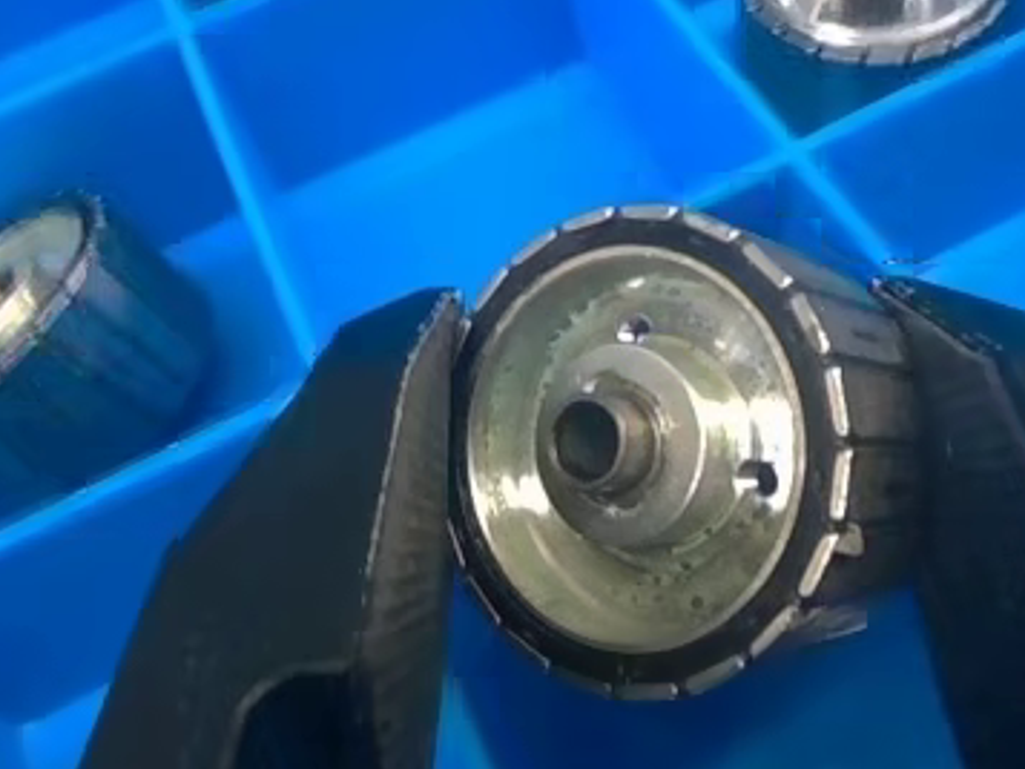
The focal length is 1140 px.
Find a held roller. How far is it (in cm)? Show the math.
Pixel: (667, 454)
Opposite edges: (683, 213), (683, 692)
Span in the image = 692 - 213 = 479 px
Real span ≈ 3.9 cm
Distance from the camera = focal length * real span / span in the image = 1140 * 3.9 / 479 = 9.3 cm
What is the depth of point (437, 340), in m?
0.098
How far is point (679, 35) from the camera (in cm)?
13.1
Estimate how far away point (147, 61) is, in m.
0.141
